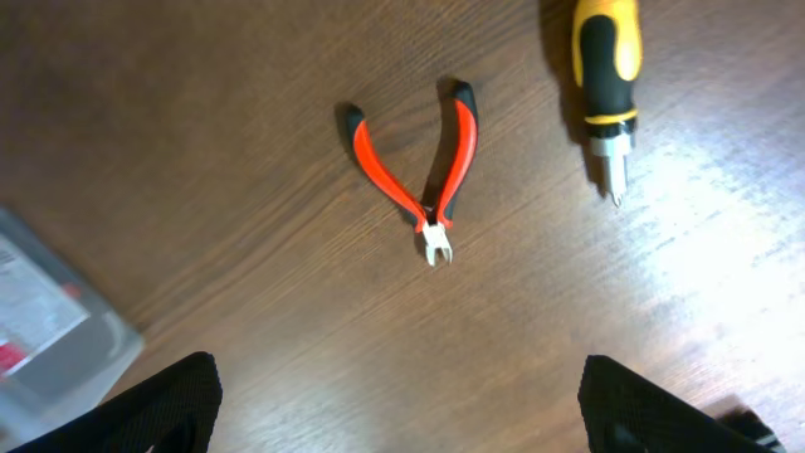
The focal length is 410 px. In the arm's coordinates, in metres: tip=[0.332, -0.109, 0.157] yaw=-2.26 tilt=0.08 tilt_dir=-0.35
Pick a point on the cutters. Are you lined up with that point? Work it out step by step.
Cutters: pixel (430, 213)
Spot straight below the gripper: (407, 190)
Error right in the picture ≈ 0.014 m
Error up in the picture ≈ -0.016 m
Picture right, in the arm's axes = (cos(yaw), sin(yaw)) = (cos(-2.26), sin(-2.26)) = (-0.636, -0.772)
Picture up, in the arm's axes = (-sin(yaw), cos(yaw)) = (0.772, -0.636)
Move = error right × picture right + error up × picture up = 0.014 × (-0.636, -0.772) + (-0.016) × (0.772, -0.636) = (-0.021, -0.001) m
New position = tip + move = (0.332, -0.109) + (-0.021, -0.001) = (0.311, -0.110) m
Length of the move = √((-0.021)² + (-0.001)²) = 0.021 m
Lined up (within 0.02 m)? 0.021 ≥ 0.02, so no
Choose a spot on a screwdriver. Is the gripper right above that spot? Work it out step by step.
Screwdriver: pixel (606, 63)
Spot straight below the gripper: (407, 190)
Error right in the picture ≈ 0.097 m
Error up in the picture ≈ 0.071 m
Picture right, in the arm's axes = (cos(yaw), sin(yaw)) = (cos(-2.26), sin(-2.26)) = (-0.636, -0.772)
Picture up, in the arm's axes = (-sin(yaw), cos(yaw)) = (0.772, -0.636)
Move = error right × picture right + error up × picture up = 0.097 × (-0.636, -0.772) + 0.071 × (0.772, -0.636) = (-0.007, -0.120) m
New position = tip + move = (0.332, -0.109) + (-0.007, -0.120) = (0.325, -0.229) m
Length of the move = √((-0.007)² + (-0.120)²) = 0.120 m
Lined up (within 0.02 m)? 0.120 ≥ 0.02, so no
